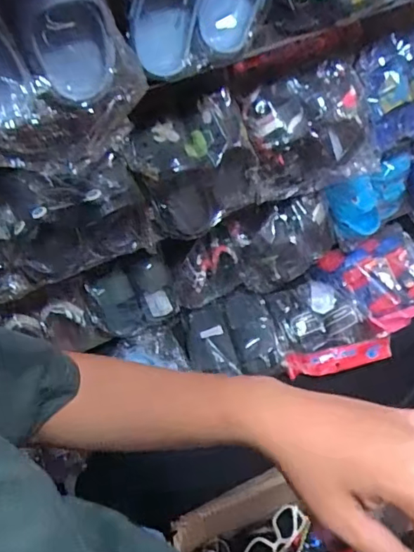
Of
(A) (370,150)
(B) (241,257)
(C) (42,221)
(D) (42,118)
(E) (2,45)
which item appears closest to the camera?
(E) (2,45)

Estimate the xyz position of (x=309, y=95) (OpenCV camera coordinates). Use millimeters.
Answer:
(144, -253, 717)

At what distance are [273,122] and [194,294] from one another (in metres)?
0.366

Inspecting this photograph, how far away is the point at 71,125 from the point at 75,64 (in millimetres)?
59

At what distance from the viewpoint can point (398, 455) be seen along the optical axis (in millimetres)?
316

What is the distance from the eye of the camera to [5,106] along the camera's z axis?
478mm

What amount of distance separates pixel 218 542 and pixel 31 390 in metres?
0.664

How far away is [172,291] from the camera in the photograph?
0.915 metres

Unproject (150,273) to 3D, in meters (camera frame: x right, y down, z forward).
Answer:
(-0.096, -0.004, 0.842)

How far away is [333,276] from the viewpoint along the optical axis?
1.022 m

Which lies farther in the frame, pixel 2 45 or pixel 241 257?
pixel 241 257

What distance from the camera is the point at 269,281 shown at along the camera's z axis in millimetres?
976

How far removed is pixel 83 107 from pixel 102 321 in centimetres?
46.5

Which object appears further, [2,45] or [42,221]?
[42,221]

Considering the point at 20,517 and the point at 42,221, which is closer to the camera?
the point at 20,517

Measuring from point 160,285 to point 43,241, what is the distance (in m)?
0.272

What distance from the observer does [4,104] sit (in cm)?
47.7

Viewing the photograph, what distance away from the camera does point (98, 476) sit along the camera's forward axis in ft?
2.672

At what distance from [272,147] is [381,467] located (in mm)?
501

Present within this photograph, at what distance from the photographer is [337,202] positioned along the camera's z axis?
3.102 feet

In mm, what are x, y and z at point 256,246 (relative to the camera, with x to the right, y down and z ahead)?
(88, -53, 907)

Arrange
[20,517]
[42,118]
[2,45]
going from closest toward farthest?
[20,517]
[2,45]
[42,118]

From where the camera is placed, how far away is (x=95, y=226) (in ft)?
2.112
